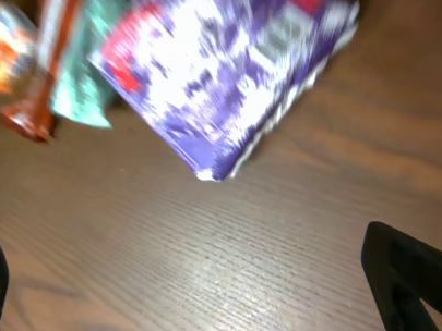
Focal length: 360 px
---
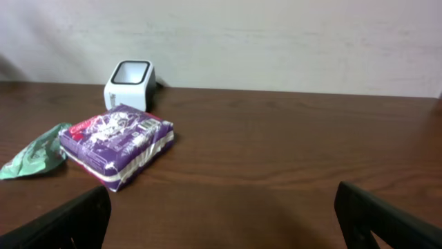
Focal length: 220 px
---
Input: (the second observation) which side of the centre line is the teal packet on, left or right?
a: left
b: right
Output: a
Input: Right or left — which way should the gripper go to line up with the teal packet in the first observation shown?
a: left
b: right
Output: a
